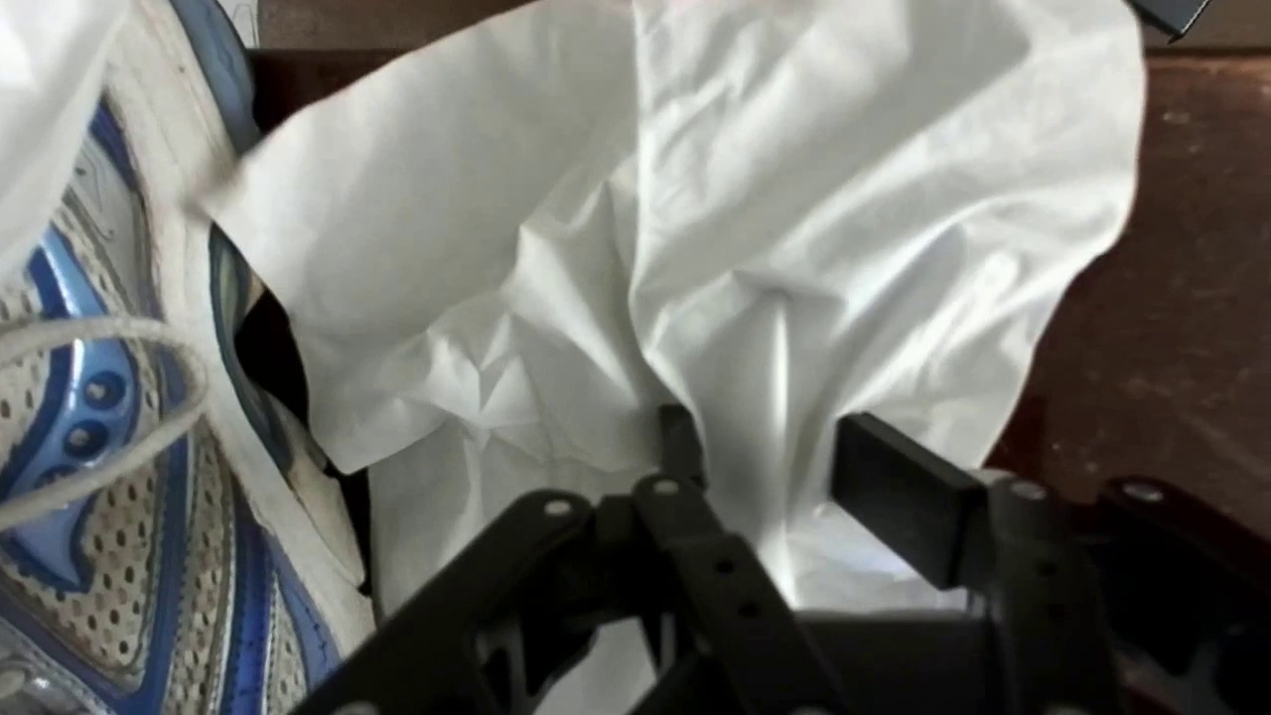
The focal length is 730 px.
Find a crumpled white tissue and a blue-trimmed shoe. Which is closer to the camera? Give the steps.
Crumpled white tissue: at (854, 198), depth ≈ 13.6 cm
Blue-trimmed shoe: at (189, 535), depth ≈ 15.7 cm
Compare the depths: 13.6 < 15.7
Closer to the camera: crumpled white tissue
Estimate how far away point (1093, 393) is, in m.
0.155
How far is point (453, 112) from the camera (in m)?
0.162
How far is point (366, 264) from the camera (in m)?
0.171
